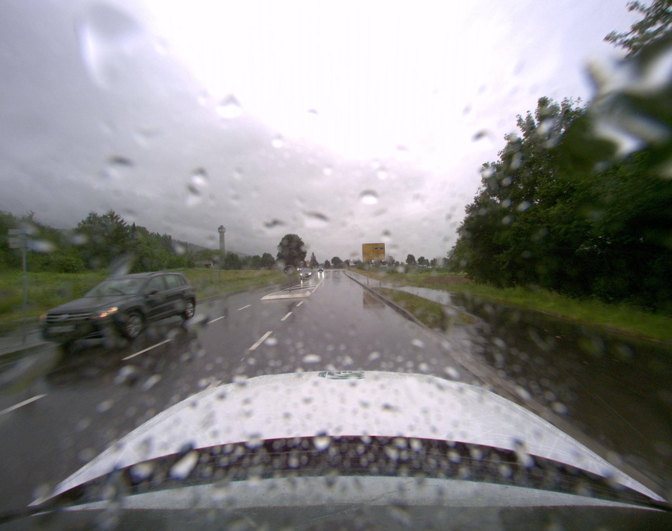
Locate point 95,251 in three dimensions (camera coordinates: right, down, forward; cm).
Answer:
(-6333, -357, 7480)

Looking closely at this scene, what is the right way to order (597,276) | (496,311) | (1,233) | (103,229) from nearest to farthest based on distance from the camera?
(496,311), (597,276), (1,233), (103,229)

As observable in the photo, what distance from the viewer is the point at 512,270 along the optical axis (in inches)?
906

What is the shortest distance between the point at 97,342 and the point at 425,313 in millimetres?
8510

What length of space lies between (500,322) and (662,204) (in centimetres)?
718

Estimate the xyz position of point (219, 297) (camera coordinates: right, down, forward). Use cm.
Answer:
(-735, 200, 1790)

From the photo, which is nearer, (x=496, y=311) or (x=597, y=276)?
(x=496, y=311)

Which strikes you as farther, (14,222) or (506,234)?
(14,222)

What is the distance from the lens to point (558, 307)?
8.75 metres

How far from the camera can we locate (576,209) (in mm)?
13348

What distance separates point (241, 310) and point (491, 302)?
1027 cm

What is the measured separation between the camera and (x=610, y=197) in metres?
8.58

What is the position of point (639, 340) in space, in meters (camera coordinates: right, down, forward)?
(6.34, 1.56, 5.92)

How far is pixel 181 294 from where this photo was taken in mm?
9181

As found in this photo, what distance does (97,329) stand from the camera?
6.79 m

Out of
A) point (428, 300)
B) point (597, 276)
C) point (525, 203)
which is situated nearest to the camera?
point (428, 300)

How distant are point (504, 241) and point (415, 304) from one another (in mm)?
13123

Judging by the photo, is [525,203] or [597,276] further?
[525,203]

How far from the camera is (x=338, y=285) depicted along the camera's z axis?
46.0 metres

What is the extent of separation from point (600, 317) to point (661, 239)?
7.86 meters

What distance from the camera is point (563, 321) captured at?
7876mm

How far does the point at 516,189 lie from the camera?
18124 millimetres

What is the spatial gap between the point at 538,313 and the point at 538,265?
1553 centimetres
